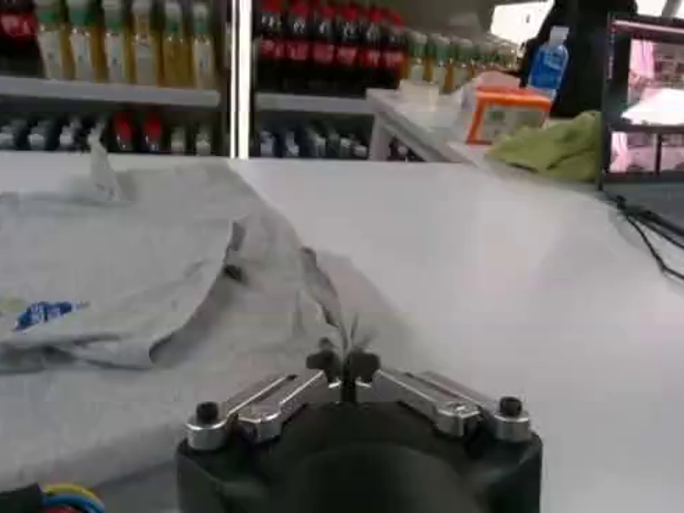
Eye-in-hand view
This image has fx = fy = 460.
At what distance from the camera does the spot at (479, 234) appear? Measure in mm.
507
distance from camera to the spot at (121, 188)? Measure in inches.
18.6
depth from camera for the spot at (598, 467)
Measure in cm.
25.6
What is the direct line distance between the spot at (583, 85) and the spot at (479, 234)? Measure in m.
0.942
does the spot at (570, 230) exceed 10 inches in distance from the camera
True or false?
true
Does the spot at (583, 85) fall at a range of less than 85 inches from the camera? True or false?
true
